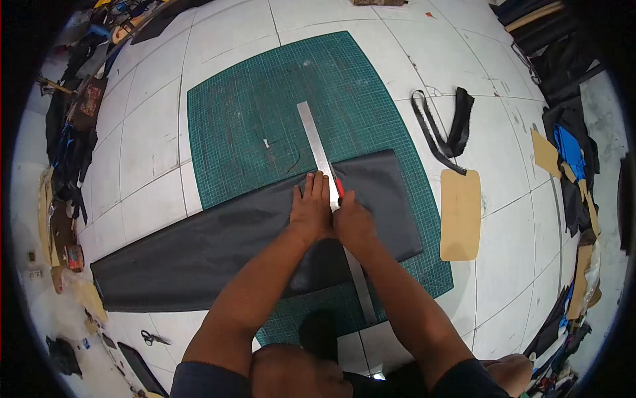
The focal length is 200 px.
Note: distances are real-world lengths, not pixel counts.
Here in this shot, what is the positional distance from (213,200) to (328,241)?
12.89 inches

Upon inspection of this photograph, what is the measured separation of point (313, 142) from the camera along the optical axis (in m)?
0.49

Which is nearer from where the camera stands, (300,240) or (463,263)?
(300,240)

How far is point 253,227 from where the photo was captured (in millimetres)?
479

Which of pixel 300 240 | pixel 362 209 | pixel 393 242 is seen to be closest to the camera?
pixel 300 240

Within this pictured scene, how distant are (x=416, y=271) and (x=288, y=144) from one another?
0.47 m

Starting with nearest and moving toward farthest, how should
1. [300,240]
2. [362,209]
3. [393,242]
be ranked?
[300,240]
[362,209]
[393,242]

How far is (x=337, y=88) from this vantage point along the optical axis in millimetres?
498

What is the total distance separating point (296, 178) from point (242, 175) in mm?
146

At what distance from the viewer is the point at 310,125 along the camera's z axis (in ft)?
1.62

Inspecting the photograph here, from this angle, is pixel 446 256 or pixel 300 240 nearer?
pixel 300 240

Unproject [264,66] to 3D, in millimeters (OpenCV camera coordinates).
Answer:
(-182, -428, 508)

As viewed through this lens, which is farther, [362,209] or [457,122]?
[457,122]

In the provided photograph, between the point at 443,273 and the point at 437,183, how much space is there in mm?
250

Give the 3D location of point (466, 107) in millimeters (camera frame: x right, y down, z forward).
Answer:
(452, -303, 468)

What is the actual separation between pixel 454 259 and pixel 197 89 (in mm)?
966

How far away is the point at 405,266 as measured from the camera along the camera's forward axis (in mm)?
478

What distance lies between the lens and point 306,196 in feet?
1.43

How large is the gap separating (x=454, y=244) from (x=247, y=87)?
75.4 cm

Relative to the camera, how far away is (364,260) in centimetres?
33.9

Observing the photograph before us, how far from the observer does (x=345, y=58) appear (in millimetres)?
499

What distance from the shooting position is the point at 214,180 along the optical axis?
19.64 inches

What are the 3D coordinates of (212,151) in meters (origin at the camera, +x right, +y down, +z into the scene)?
(-0.312, -0.150, 0.503)
